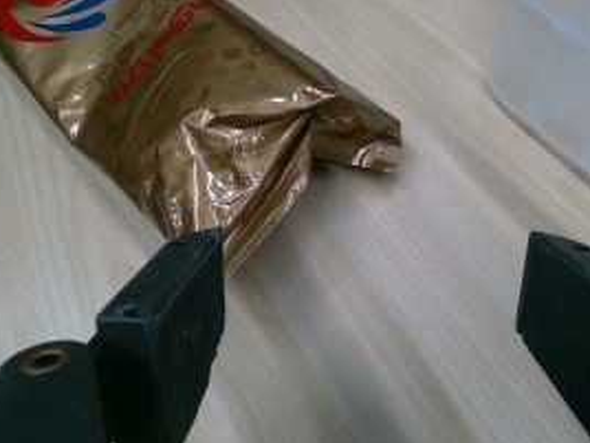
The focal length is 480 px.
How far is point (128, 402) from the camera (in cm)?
6.7
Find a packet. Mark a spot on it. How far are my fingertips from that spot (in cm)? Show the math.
Where the fingertips would meet: pixel (363, 252), depth ≈ 11.2 cm
Packet: pixel (188, 100), depth ≈ 15.0 cm
Forward = object depth − fingertip depth = 15.0 − 11.2 = 3.8 cm
Right of the fingertips ≈ -5.2 cm
Down from the fingertips ≈ -4.6 cm
Straight-line distance = √(forward² + right² + down²) = √(3.8² + (-5.2)² + (-4.6)²) = 7.9 cm
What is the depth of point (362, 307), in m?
0.15
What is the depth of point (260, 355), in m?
0.14
